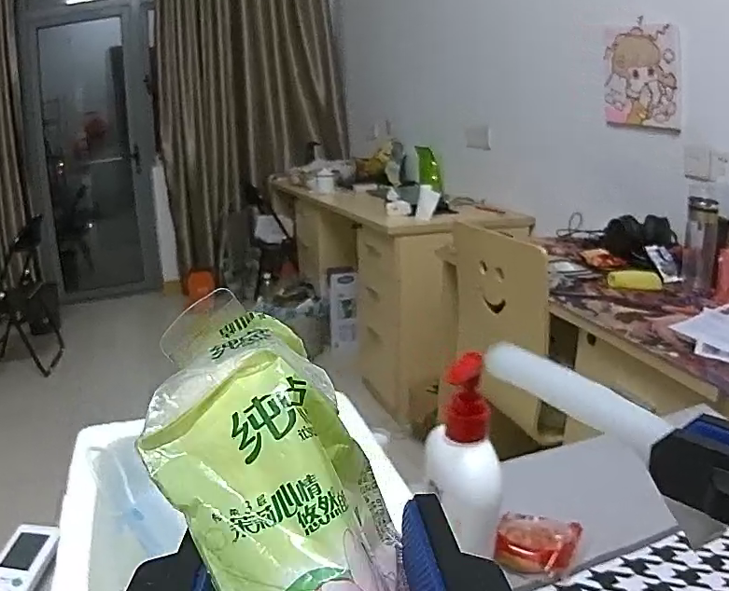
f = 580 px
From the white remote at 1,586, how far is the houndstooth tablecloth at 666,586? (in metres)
It's about 0.549 m.
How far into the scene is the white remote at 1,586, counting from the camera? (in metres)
It's roughly 0.349 m from the lens.
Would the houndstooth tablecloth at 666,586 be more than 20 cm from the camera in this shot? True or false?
True
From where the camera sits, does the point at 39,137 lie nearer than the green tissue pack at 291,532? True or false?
False
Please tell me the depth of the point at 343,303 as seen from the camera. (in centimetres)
Its depth is about 272.1 cm.
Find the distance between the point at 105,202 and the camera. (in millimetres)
I'd say 3580 mm.
